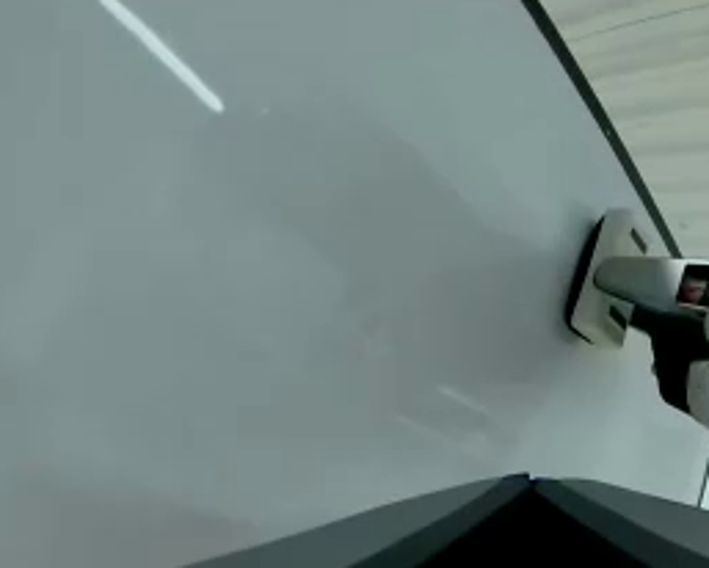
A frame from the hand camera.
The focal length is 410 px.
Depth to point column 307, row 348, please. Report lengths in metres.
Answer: 0.219
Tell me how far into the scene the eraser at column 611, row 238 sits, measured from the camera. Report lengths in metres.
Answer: 0.294
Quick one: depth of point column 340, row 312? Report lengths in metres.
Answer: 0.227
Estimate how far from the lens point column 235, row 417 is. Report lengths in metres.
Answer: 0.204
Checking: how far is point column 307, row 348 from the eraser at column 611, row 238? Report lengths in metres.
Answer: 0.249
